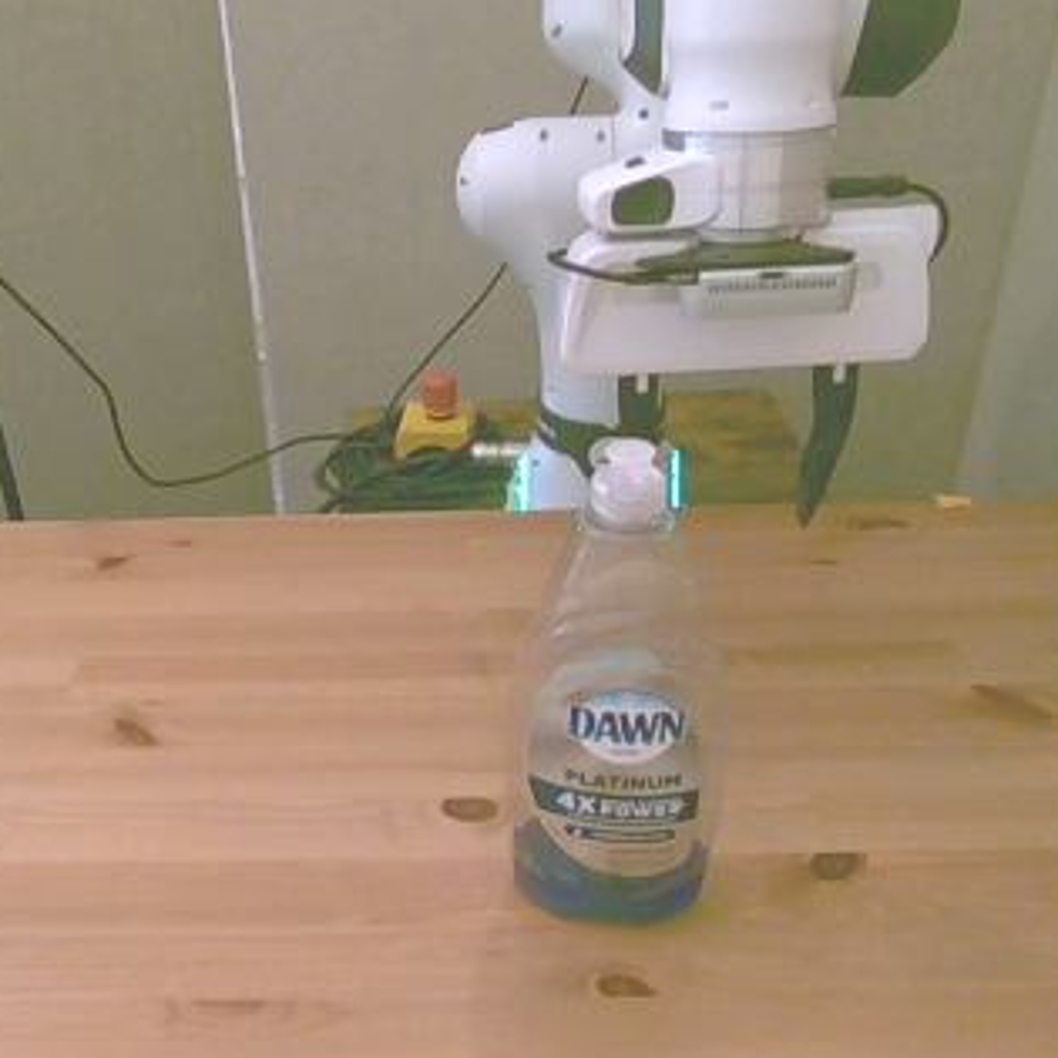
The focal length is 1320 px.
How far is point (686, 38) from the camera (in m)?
0.64
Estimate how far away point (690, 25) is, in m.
0.63
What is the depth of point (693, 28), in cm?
63.1
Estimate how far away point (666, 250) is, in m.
0.68
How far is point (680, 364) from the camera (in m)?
0.71
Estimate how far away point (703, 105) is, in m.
0.65
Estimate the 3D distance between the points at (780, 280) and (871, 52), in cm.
13.3
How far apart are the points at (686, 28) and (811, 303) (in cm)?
15.6
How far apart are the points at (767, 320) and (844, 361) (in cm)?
5.3
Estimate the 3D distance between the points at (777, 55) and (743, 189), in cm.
6.2
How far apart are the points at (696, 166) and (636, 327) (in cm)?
8.9
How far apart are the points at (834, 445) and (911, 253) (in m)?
0.11
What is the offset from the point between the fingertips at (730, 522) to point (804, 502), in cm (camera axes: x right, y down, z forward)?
4.0, -1.1, -1.3
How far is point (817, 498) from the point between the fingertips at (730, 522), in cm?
5.1
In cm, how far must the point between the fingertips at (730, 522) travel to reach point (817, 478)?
5.5
